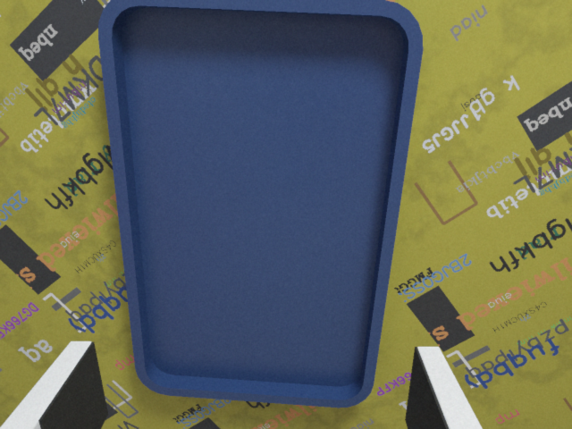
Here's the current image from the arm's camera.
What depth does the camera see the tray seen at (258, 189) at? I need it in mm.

Its depth is about 214 millimeters.

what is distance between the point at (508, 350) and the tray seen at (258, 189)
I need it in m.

About 0.167 meters apart.

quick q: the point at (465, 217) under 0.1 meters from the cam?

nope

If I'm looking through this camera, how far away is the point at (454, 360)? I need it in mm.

The point at (454, 360) sits about 250 millimeters away.

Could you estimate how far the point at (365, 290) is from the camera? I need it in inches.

Depth: 9.1 inches.

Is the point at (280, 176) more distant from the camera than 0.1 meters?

yep

